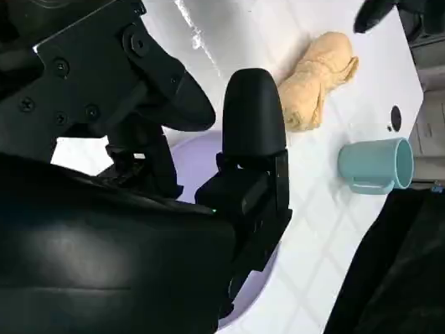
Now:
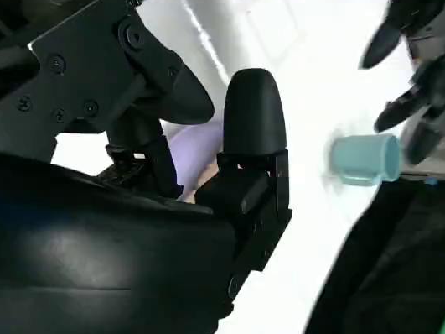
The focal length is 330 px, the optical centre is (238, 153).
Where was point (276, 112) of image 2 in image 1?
on the gripper
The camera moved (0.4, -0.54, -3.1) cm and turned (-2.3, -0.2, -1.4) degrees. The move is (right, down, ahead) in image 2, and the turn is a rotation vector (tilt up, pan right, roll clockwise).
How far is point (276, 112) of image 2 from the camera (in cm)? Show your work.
Match in image 1: it moves with the camera, so can't triangulate
Depth by eye ~ 11.7 cm
